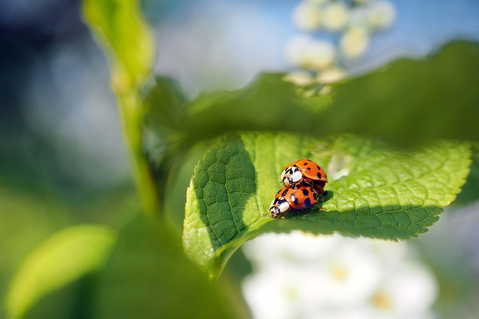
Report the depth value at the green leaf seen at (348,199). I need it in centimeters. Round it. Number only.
5
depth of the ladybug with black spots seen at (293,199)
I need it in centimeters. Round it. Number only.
6
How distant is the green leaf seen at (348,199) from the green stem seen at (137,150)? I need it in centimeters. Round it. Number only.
3
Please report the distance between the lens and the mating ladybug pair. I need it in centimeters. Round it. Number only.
6
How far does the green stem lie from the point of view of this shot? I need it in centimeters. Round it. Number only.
6
